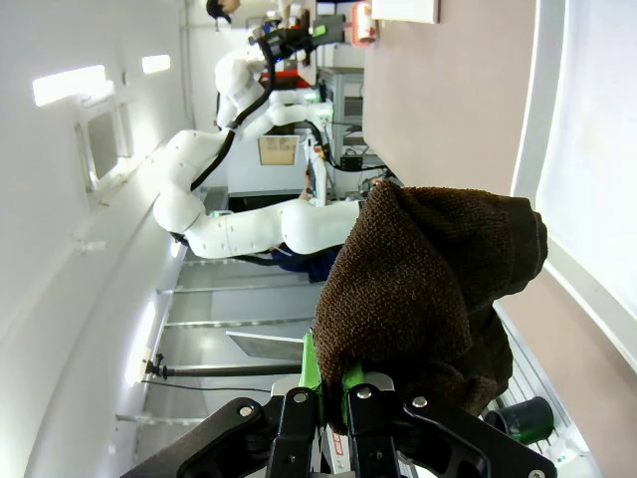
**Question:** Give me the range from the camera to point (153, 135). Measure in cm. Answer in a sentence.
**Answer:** Along the camera's viewing axis, point (153, 135) is 353.9 centimeters out.

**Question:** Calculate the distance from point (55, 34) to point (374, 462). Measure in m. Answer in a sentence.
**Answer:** The estimated distance from point (374, 462) to point (55, 34) is 2.697 meters.

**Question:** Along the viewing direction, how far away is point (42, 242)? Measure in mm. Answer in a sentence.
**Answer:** The camera is separated from point (42, 242) by 1712 millimeters.

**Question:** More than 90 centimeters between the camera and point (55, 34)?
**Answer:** Yes.

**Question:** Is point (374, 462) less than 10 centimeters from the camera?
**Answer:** Yes.

